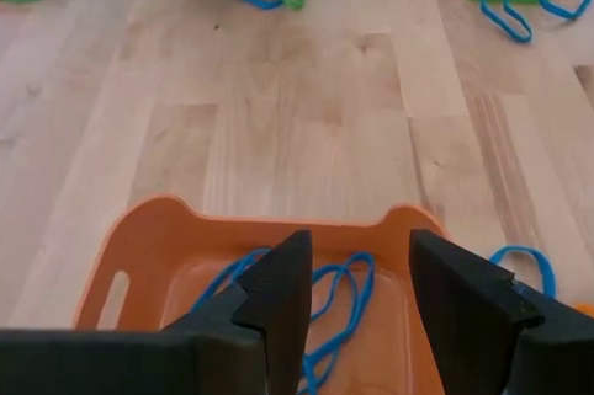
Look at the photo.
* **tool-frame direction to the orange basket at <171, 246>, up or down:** down
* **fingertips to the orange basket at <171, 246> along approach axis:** 9.0 cm
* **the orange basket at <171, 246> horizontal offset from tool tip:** left 9.1 cm
